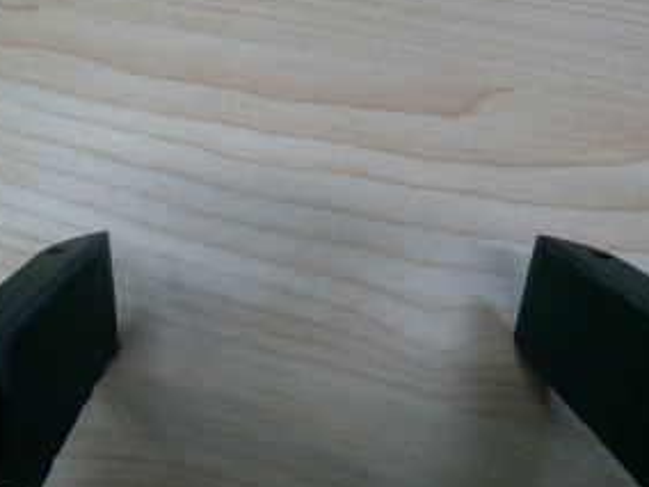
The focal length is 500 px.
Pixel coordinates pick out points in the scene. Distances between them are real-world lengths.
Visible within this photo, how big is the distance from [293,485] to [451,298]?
0.049 metres

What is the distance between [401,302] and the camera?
0.352 ft

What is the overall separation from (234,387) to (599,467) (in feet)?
0.225

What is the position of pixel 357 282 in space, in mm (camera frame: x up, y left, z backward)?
(-8, -7, -108)

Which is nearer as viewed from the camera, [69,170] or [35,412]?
[35,412]

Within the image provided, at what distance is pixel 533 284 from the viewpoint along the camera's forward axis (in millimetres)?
89

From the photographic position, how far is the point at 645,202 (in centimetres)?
12.5

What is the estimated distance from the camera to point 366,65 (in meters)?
0.138

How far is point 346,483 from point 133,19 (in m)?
0.134

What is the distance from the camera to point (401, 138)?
0.127 m

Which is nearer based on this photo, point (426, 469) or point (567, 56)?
point (426, 469)

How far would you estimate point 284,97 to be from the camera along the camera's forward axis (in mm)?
130

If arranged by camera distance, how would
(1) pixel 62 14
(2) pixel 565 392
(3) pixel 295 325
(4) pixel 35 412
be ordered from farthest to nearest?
(1) pixel 62 14
(3) pixel 295 325
(2) pixel 565 392
(4) pixel 35 412

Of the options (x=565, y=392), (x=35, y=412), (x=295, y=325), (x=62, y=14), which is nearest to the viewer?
(x=35, y=412)

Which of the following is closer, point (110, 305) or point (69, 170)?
point (110, 305)

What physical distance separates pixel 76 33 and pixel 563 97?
13.6 centimetres

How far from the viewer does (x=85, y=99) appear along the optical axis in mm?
124

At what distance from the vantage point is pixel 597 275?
0.251 feet

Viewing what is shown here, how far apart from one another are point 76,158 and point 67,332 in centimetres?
6.1

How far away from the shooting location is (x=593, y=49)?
148mm

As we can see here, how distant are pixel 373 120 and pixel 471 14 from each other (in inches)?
2.04

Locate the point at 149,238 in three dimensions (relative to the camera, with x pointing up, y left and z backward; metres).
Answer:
(0.001, 0.039, -0.108)

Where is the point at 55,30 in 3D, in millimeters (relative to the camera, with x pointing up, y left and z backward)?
(62, 78, -135)
